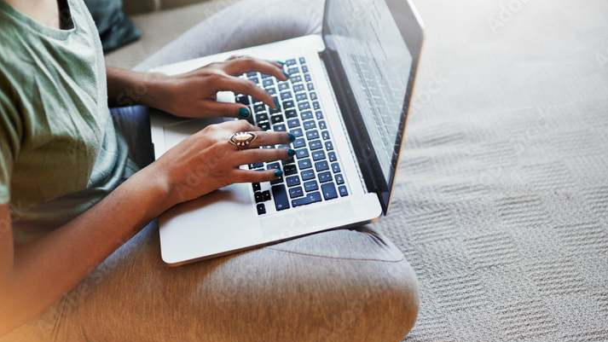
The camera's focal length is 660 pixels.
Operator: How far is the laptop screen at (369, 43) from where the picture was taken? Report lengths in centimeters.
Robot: around 67.0 cm
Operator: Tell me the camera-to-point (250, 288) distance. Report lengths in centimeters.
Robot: around 59.1 cm
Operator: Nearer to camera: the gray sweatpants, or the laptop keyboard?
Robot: the gray sweatpants
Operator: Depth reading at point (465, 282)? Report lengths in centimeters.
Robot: around 68.7 cm
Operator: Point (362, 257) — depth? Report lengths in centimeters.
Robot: around 60.4 cm
